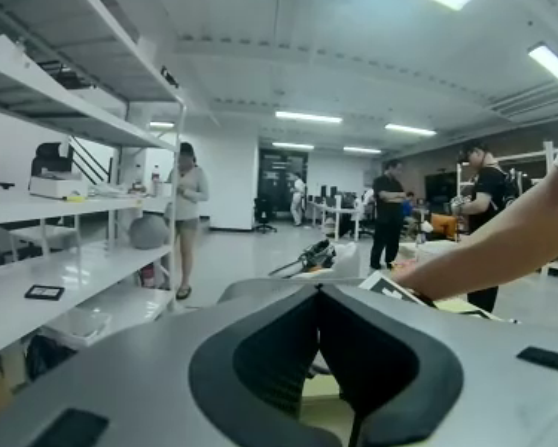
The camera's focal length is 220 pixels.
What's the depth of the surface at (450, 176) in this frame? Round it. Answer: 13 feet
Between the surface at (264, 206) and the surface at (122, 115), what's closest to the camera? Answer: the surface at (122, 115)
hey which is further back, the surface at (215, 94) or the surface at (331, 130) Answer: the surface at (331, 130)
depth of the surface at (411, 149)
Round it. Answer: 16 feet
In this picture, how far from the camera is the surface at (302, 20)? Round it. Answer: 6 feet
